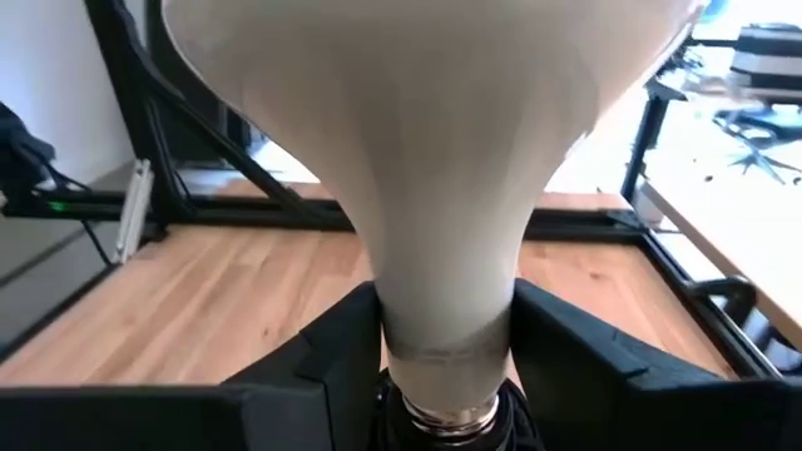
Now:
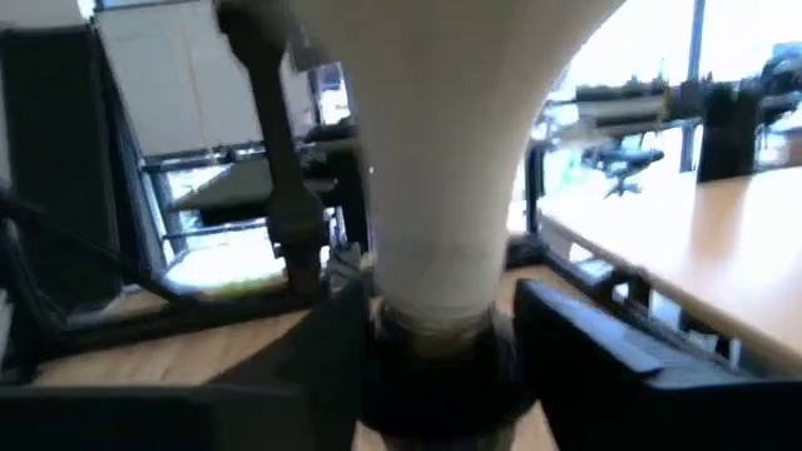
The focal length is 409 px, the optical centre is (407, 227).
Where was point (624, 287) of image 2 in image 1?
[720, 300]
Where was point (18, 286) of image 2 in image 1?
[158, 157]
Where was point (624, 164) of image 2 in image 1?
[767, 134]
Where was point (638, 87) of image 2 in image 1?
out of view
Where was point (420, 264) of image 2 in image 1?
moved
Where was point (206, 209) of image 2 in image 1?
hidden
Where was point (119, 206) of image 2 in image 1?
hidden
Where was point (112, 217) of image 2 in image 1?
hidden
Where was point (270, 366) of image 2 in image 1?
on the gripper
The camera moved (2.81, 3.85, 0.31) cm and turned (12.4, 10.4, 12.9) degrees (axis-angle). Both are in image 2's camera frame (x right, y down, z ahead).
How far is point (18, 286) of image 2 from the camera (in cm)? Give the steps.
Match in image 1: (158, 157)
Lens distortion: small
With the camera's turn undone = (158, 157) rotated by (-12.4, -10.4, -12.9) degrees = (41, 317)
Disparity in y = 317 - 286 = 31 px
Pixels from centre = 317 - 227 = 90 px
Depth = (focal length × move down - pixels from centre × move ahead) / disparity = (409 × 3.85 - 90 × 0.31) / 31 = (1574.65 - 27.9) / 31 = 1546.75 / 31 = 49.9 cm
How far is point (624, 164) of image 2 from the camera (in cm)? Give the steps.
Match in image 1: (767, 134)
Lens distortion: small
With the camera's turn undone = (767, 134) rotated by (-12.4, -10.4, -12.9) degrees = (627, 171)
Disparity in y = 171 - 164 = 7 px, too small to triangulate
Depth ≈ 288.9 cm
